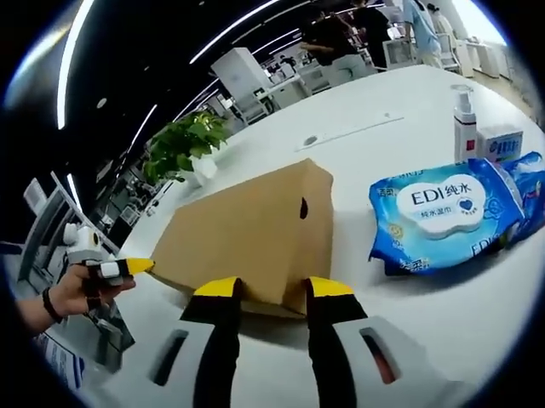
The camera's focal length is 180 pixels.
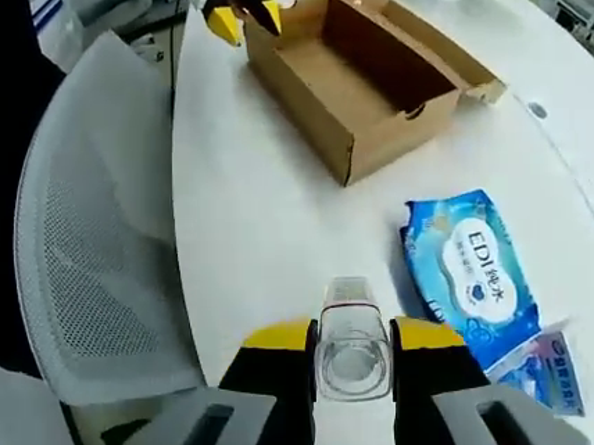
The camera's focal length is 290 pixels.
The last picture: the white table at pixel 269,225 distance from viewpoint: 313 mm.
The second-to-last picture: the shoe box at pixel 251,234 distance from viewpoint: 146 mm.
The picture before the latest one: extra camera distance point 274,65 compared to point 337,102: 3880 mm.
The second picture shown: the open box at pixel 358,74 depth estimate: 397 mm.
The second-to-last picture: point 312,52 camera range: 1570 mm.
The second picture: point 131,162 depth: 316 mm.
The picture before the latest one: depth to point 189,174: 634 mm.
